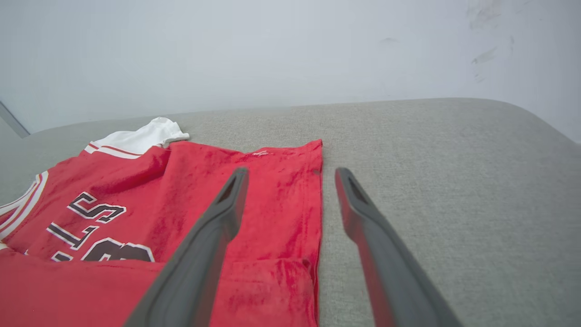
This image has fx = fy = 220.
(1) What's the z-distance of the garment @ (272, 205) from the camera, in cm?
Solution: 21.8
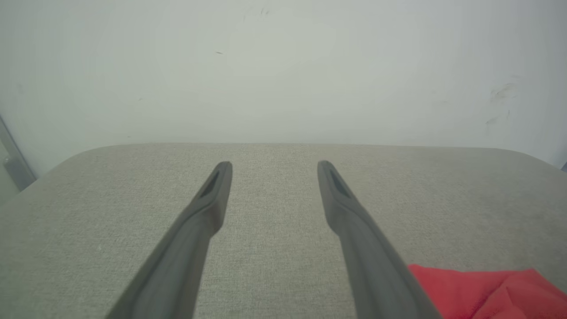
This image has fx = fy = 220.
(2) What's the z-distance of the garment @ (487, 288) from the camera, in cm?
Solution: 18.7
